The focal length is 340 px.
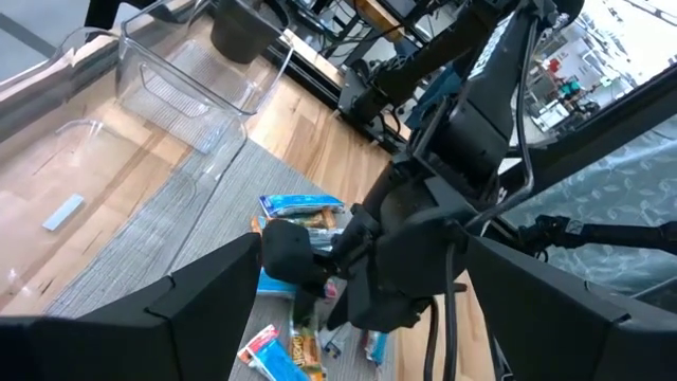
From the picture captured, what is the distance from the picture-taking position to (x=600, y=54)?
460.7cm

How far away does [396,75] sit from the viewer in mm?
655

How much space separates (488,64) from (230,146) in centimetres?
34.3

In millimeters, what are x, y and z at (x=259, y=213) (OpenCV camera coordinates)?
(-107, 27, 455)

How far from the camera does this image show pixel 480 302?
99 millimetres

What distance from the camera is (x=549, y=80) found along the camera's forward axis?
493.0 cm

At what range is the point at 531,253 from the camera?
96.1cm

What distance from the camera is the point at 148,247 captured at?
0.339 m

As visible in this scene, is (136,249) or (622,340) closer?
(622,340)

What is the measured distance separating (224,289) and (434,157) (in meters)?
0.248

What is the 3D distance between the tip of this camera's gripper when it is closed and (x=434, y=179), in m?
0.179

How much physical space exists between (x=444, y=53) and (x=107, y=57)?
463 millimetres

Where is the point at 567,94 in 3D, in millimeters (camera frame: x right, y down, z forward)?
(3200, -1389, 4784)

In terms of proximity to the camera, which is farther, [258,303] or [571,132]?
[571,132]

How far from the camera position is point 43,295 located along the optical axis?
0.878 ft

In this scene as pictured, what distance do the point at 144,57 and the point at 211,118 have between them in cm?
8.6

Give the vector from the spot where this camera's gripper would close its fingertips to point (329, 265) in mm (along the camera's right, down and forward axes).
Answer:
(-21, 54, 237)

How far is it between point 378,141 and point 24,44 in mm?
1494

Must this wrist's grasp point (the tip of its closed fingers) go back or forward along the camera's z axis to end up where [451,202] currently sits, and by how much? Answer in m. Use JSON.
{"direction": "forward", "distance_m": 0.130}

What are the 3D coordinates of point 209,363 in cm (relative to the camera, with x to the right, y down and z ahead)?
(-2.8, 3.7, 7.3)

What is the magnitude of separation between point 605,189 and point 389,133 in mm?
2190

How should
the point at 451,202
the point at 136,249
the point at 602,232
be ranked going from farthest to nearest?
the point at 602,232, the point at 136,249, the point at 451,202

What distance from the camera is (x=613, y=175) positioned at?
7.359 feet

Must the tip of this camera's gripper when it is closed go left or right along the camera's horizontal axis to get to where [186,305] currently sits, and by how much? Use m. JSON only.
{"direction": "left", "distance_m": 0.039}

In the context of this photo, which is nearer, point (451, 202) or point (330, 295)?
point (451, 202)

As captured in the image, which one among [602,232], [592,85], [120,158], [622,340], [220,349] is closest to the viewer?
[622,340]

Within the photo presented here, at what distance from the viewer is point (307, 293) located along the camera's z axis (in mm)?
350
